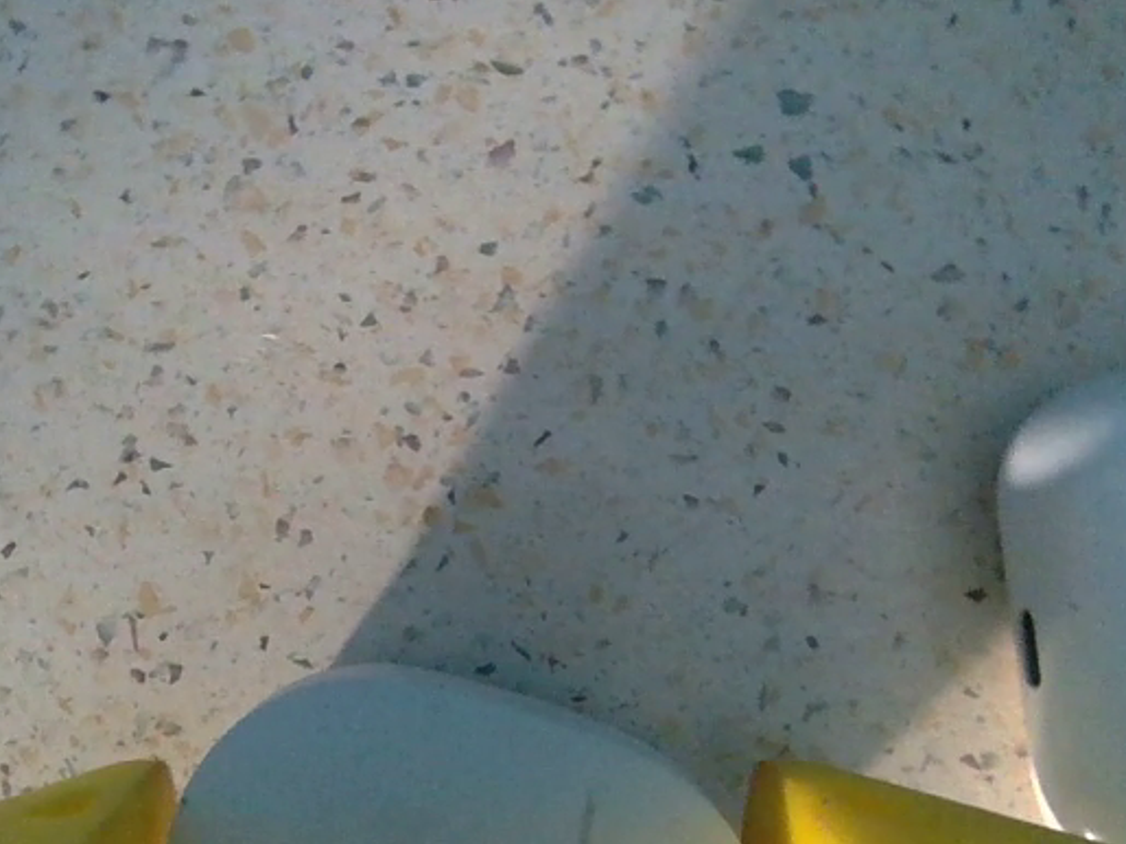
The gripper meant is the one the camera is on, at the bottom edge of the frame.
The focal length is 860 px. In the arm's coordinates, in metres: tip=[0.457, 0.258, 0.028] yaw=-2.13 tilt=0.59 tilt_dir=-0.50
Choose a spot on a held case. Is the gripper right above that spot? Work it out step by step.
Held case: pixel (468, 831)
Spot straight below the gripper: (461, 807)
Offset right in the picture ≈ 0.002 m
Offset up in the picture ≈ 0.001 m
Picture right, in the arm's axes = (cos(yaw), sin(yaw)) = (cos(-2.13), sin(-2.13)) = (-0.531, -0.848)
Picture up, in the arm's axes = (-sin(yaw), cos(yaw)) = (0.848, -0.531)
Move = offset right · picture right + offset up · picture up = 0.002 · (-0.531, -0.848) + 0.001 · (0.848, -0.531) = (0.000, -0.002) m
Target = tip + move = (0.457, 0.258) + (0.000, -0.002) = (0.457, 0.256) m
Distance to move = √(0.000² + (-0.002)²) = 0.002 m
Lined up (within 0.02 m)? 0.002 < 0.02, so yes
